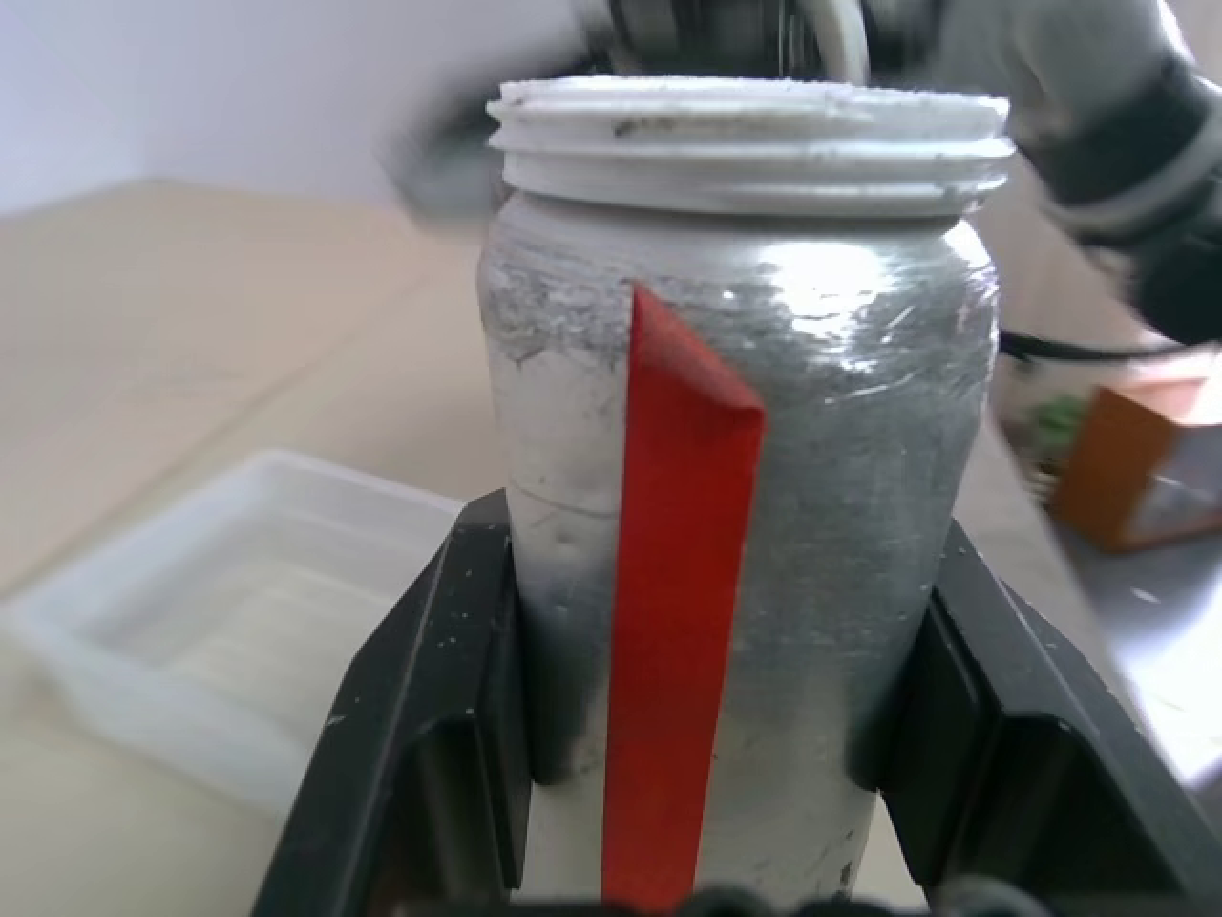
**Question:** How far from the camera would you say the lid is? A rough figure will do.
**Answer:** Maybe 2 in.

